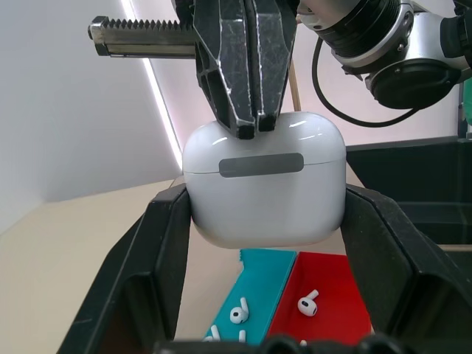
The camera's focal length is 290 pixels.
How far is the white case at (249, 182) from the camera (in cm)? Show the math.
Real size ≈ 4.9 cm
Edge pixels: (187, 189), (345, 173)
Apparent size = √((345 - 187)² + (189 - 173)²) = 159 px
Distance from the camera = focal length · real size / apparent size = 290 · 4.9 / 159 = 8.9 cm
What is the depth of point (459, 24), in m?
0.220
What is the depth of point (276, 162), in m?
0.085
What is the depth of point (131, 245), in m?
0.066
